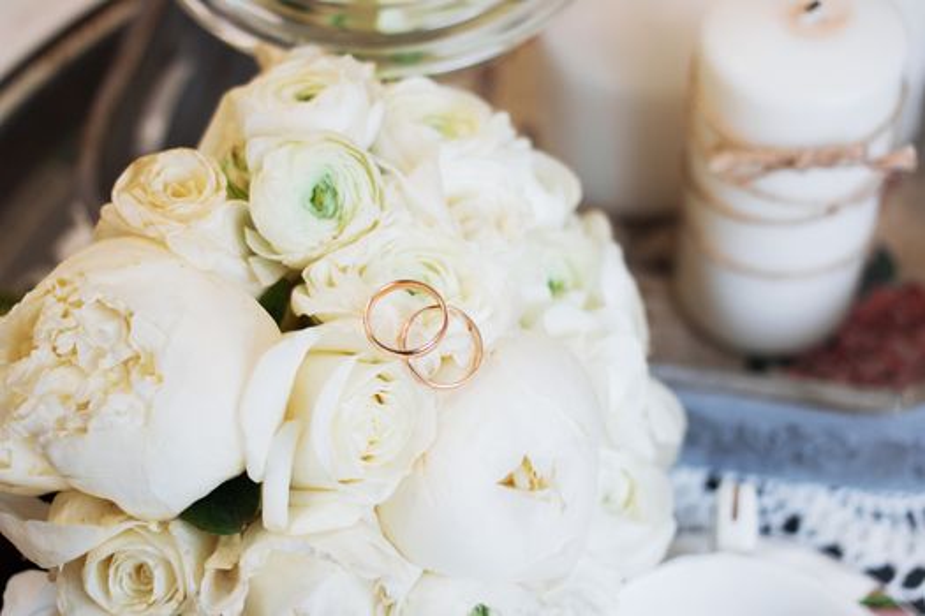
Edge to edge, how wide is the gold wedding ring at pixel (404, 338)? Report lengths in cm. Answer: 2.1 cm
Find the real distance, not the image one, between the gold wedding ring at pixel (404, 338) and the green leaf at pixel (226, 507). Report lengths in cm. Answer: 6.1 cm
